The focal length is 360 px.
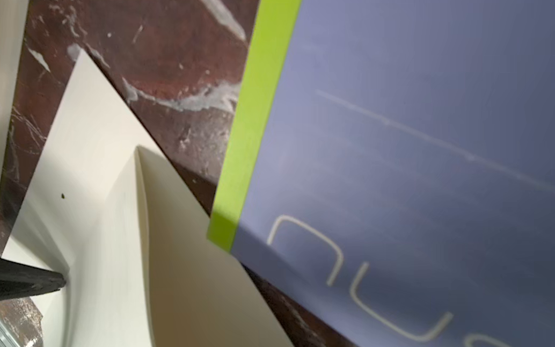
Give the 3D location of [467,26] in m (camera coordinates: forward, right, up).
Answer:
(0.075, 0.032, 0.024)

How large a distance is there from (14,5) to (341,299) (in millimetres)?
150

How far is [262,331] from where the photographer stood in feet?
0.384

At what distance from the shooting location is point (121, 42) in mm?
111

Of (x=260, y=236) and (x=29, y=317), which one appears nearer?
(x=260, y=236)

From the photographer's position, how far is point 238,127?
9.9 cm

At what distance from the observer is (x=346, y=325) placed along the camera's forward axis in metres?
0.106

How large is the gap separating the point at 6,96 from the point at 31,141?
24mm

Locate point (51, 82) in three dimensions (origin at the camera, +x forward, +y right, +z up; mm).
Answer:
(134, -94, 36)

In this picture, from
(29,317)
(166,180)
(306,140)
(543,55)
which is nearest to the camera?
(543,55)

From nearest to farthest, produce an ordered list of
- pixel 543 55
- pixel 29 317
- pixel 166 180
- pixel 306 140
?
pixel 543 55
pixel 306 140
pixel 166 180
pixel 29 317

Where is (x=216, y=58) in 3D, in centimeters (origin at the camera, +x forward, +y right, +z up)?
(9.9, -1.7, 3.0)

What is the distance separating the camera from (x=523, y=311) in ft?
0.283

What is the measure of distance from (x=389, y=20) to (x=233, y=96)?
0.041 metres

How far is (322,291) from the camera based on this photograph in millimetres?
105

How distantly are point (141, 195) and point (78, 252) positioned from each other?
9.2 centimetres

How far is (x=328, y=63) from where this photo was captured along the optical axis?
85 millimetres

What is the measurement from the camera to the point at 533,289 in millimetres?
84

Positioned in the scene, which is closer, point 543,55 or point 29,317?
point 543,55

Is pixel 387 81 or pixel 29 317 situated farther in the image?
pixel 29 317

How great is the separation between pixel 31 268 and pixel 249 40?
0.172 m

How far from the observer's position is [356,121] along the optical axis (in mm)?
87

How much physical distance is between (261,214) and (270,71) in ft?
0.122
